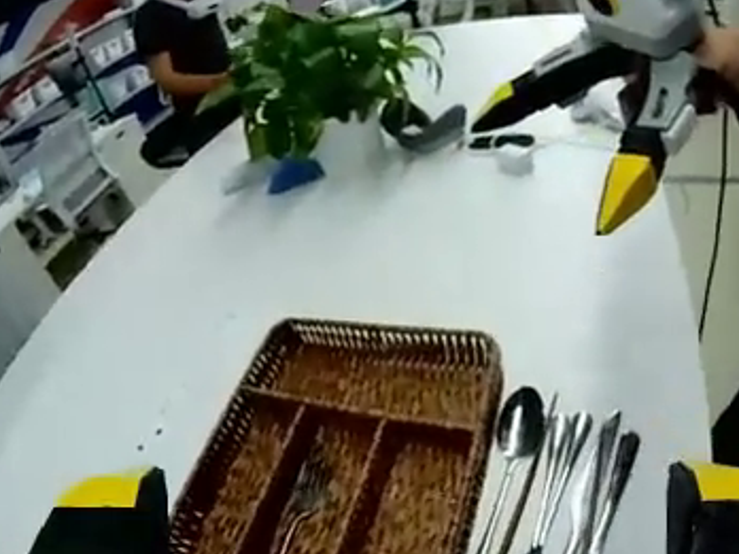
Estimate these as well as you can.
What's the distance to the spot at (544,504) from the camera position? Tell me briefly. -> The spot at (544,504) has a depth from the camera of 311 mm.
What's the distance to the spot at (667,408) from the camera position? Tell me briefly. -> The spot at (667,408) has a depth from the camera of 328 mm.
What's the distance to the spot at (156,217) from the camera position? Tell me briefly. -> The spot at (156,217) has a depth from the camera of 985 mm.
